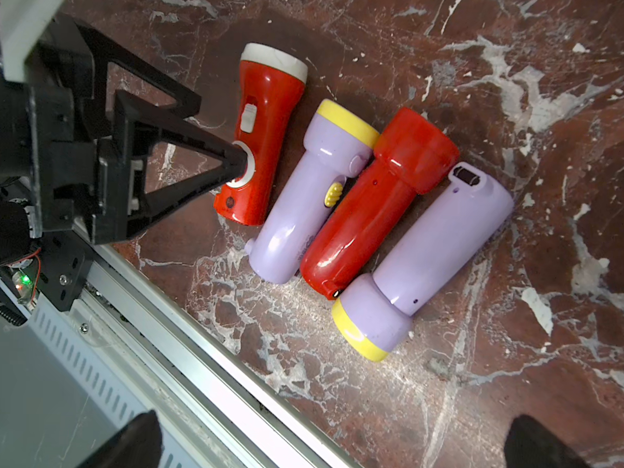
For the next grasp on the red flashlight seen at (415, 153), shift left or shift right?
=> Easy: right.
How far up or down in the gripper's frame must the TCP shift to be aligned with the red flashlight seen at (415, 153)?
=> It's 35 mm up.
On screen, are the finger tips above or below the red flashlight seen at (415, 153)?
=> In the image, the finger tips are below the red flashlight seen at (415, 153).
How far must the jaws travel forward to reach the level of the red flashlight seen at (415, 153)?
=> Still 134 mm.
